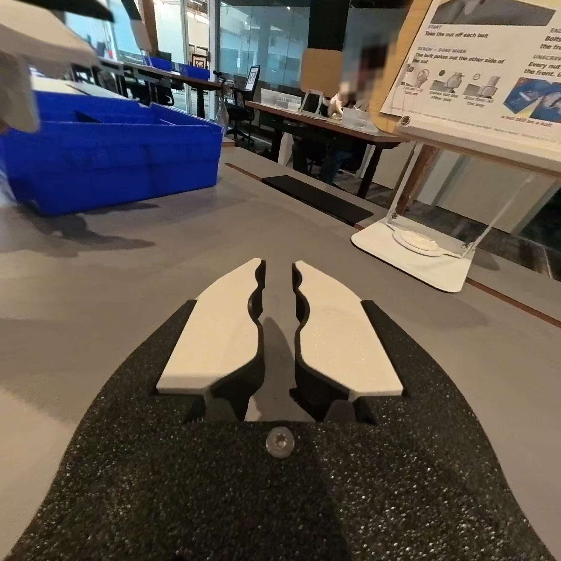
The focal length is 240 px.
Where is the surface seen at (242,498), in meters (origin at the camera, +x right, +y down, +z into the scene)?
(-0.007, 0.038, 0.041)

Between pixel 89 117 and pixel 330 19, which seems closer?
pixel 89 117

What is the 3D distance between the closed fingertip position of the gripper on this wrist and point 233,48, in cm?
619.2

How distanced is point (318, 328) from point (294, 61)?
5.221 m

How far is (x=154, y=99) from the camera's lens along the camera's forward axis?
3.377 meters

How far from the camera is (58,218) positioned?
289mm

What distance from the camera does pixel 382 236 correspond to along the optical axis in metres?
0.412

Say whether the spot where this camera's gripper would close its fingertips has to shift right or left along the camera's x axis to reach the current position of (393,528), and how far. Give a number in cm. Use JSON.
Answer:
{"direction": "right", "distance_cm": 1.8}

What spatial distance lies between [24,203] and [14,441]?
31.3 cm

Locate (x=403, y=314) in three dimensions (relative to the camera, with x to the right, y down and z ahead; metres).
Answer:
(0.138, 0.038, 0.264)

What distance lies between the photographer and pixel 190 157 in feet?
1.262

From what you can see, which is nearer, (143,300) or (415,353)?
(415,353)

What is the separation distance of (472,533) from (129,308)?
0.765 ft

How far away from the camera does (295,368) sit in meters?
0.075

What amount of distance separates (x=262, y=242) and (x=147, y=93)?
4805 millimetres

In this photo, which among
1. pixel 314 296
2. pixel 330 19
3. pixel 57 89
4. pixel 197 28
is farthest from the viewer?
pixel 197 28

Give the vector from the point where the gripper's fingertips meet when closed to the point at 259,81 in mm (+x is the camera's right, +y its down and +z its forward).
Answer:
(-393, -3674, 4225)

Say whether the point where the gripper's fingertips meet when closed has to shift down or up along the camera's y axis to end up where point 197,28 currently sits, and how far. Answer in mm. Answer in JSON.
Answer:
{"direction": "up", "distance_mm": 5058}

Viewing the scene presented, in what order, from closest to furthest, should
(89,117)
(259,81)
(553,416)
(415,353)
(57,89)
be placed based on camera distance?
(415,353)
(553,416)
(89,117)
(57,89)
(259,81)

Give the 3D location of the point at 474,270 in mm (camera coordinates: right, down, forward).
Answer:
(311, -16, 379)

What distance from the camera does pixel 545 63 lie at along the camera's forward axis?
26.1 centimetres

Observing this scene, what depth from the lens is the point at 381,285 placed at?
30.1 centimetres

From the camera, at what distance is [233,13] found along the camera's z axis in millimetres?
4180

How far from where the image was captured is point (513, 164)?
284mm

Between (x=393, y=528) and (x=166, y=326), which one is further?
(x=166, y=326)

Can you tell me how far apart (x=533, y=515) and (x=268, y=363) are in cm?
18.3

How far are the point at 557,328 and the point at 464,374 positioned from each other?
201mm
